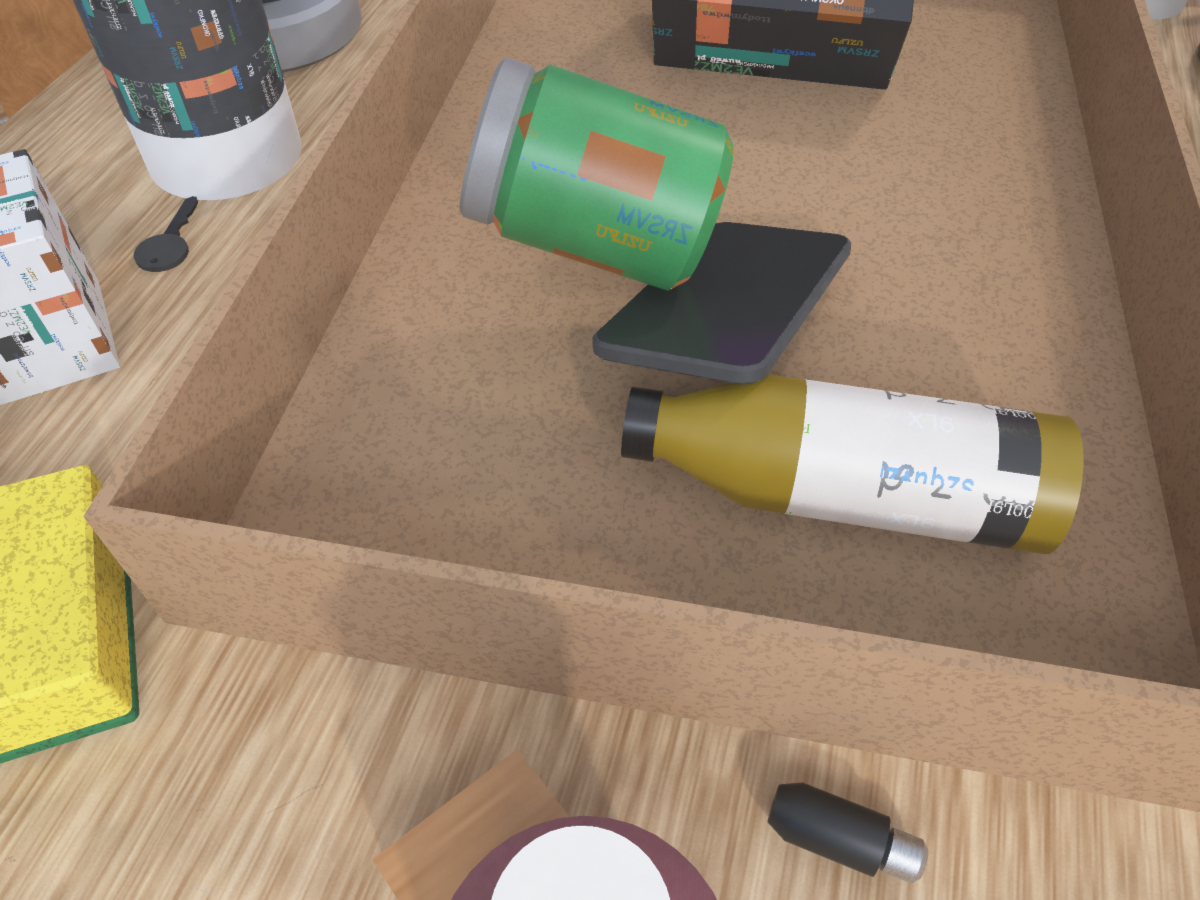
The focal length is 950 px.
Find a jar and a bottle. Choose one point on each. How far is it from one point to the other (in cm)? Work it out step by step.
Jar: pixel (596, 173), depth ~ 37.8 cm
Bottle: pixel (871, 458), depth ~ 35.7 cm
Difference in the image plane ~ 15.4 cm
Depth difference = 37.8 - 35.7 = 2.1 cm
Total distance = sqrt(difference in the image plane**2 + depth difference**2) = sqrt(15.4**2 + 2.1**2) = 15.5 cm
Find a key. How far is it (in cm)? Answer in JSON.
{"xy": [167, 243], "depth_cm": 50.5}
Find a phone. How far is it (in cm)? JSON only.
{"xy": [728, 305], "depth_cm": 41.5}
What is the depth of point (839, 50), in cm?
57.1
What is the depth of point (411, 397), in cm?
43.9
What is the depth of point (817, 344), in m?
0.461
